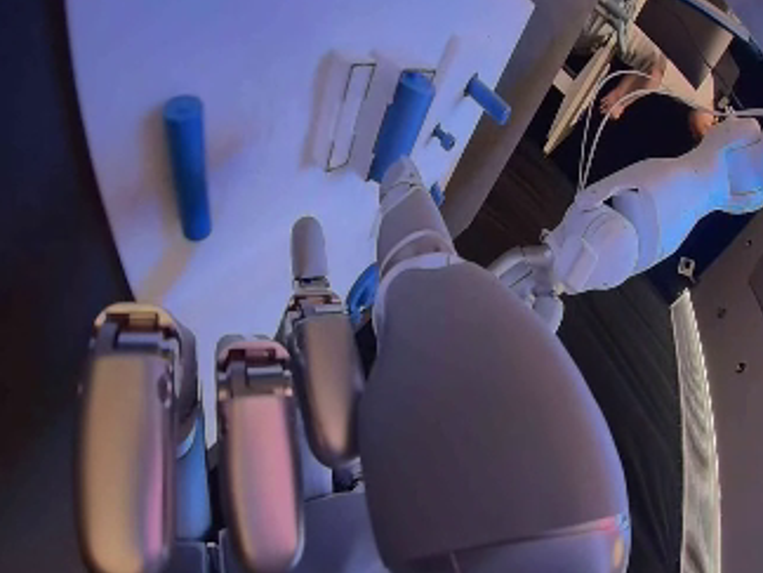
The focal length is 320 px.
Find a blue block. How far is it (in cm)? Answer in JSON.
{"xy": [182, 114], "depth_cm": 8.6}
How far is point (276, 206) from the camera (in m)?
0.174
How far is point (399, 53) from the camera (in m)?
0.171
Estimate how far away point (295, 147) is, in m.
0.158
